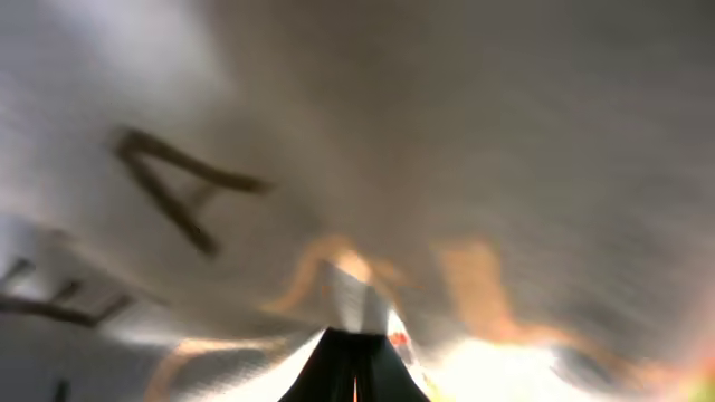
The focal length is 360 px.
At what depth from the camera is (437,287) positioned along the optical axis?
8.9 cm

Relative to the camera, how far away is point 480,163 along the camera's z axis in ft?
0.240

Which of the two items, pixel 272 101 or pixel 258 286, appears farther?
pixel 258 286

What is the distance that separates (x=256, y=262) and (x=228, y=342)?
0.027m

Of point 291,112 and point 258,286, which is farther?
point 258,286

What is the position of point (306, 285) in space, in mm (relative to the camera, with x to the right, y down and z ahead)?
(-12, 21, 90)

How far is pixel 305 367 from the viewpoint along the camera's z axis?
6.4 centimetres

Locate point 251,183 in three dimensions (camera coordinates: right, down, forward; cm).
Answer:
(-2.2, -0.3, 7.8)

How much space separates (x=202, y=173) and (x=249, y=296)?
1.38 inches

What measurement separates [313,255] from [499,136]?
0.160 feet

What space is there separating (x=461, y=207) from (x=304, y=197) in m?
0.035

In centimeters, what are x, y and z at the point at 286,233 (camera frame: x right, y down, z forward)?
(-1.6, 0.8, 8.5)

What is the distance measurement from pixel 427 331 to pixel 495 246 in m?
0.028

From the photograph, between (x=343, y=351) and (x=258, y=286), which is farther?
(x=258, y=286)

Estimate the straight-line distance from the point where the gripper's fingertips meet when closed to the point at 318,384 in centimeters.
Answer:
3.7

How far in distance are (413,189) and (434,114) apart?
0.017 metres

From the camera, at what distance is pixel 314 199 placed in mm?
81

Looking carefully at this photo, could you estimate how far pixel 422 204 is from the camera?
0.259ft

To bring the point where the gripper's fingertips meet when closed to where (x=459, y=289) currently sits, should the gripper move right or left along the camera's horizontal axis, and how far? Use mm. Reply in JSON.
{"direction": "right", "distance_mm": 26}

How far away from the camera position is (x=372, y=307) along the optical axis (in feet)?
0.291

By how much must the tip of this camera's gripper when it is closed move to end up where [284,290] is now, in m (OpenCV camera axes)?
(-0.018, -0.012, -0.003)

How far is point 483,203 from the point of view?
78 mm

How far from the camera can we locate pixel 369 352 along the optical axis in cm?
6.9

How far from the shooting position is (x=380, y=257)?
86mm
